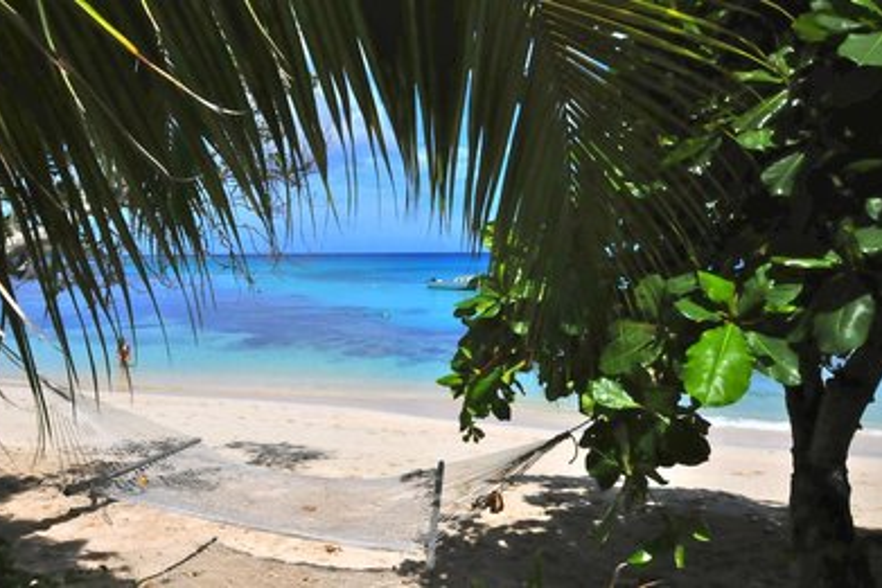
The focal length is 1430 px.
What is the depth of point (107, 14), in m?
2.658
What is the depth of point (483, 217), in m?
2.807
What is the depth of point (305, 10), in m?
2.671
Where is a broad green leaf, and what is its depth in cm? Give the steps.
Position in the image: (718, 366)
Endpoints: (707, 404), (731, 325)
Size in the image = sqrt((731 - 707)^2 + (404 - 325)^2) = 83 px
Real size ≈ 19.0 cm
Depth = focal length * real size / size in the image = 1430 * 19.0 / 83 = 327.3 cm
